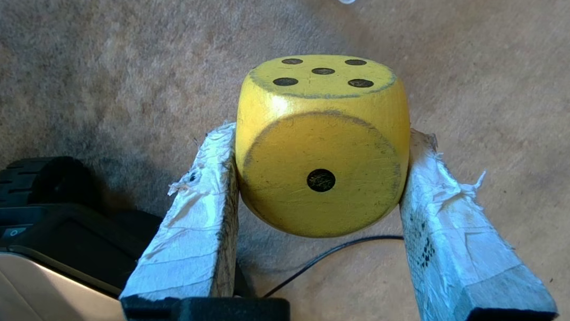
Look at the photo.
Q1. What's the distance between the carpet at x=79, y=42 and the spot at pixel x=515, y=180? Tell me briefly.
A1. It's about 64.5 cm.

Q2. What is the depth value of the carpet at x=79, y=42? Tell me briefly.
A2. Roughly 44.3 cm from the viewpoint.

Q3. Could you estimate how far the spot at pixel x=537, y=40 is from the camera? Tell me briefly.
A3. 43.5 cm, roughly.

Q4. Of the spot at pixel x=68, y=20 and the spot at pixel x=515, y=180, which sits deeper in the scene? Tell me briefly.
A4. The spot at pixel x=515, y=180 is more distant.

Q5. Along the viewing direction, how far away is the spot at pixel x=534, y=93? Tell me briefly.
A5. It's about 45.9 cm away.

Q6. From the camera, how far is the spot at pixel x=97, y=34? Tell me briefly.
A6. 43.9 cm, roughly.

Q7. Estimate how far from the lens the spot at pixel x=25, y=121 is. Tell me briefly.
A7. About 48.3 cm.

